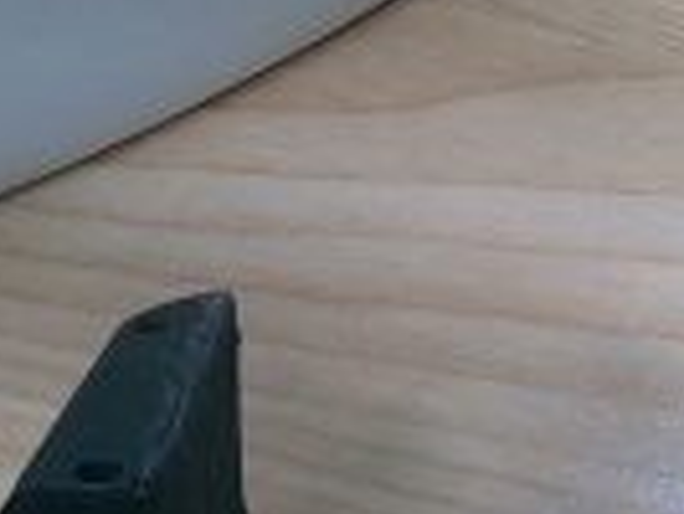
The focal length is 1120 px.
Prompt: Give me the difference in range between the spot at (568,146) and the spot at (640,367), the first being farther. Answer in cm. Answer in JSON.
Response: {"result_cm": 2.0}

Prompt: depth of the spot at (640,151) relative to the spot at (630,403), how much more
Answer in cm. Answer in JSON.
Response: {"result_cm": 2.1}

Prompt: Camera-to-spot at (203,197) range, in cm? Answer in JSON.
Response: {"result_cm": 14.9}

